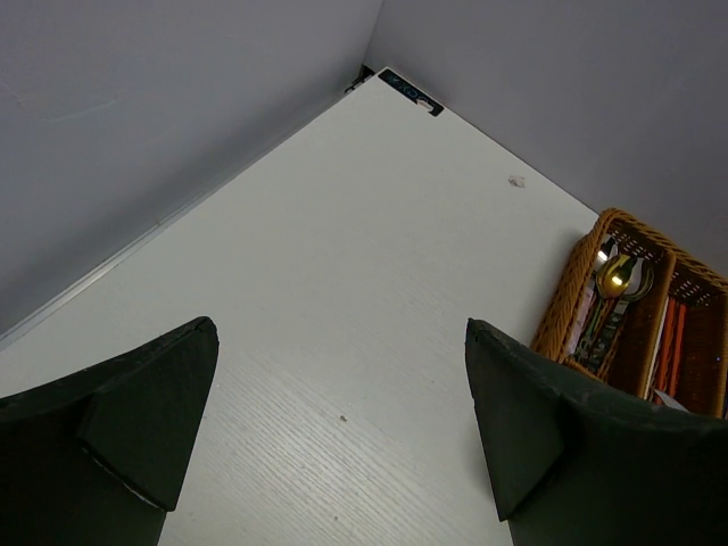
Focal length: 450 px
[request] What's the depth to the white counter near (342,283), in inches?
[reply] about 18.6 inches
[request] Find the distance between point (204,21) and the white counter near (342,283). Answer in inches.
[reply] about 10.5 inches
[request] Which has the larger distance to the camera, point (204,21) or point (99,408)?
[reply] point (204,21)
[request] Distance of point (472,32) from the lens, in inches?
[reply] about 23.6 inches
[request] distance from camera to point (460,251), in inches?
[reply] about 21.4 inches
